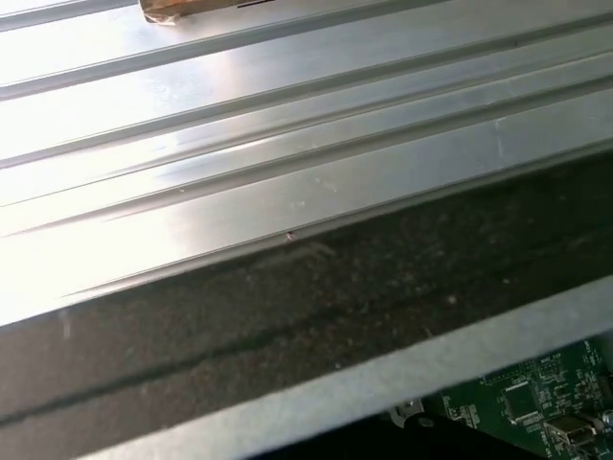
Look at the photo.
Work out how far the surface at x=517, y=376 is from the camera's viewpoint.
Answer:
190 millimeters
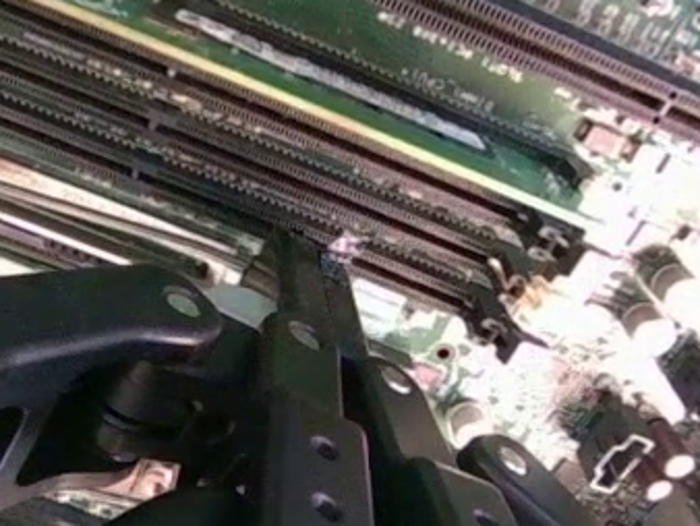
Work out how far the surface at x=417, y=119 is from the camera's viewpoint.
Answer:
134 millimeters
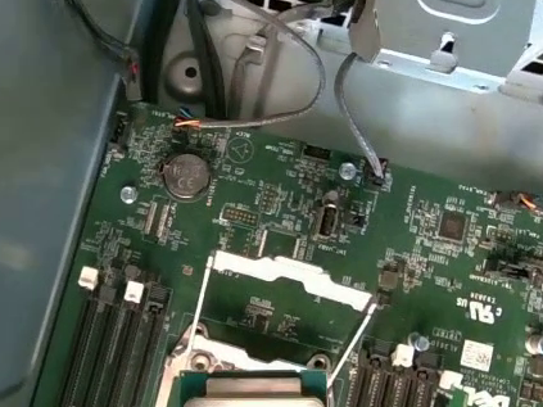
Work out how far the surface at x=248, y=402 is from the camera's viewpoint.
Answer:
146 millimeters
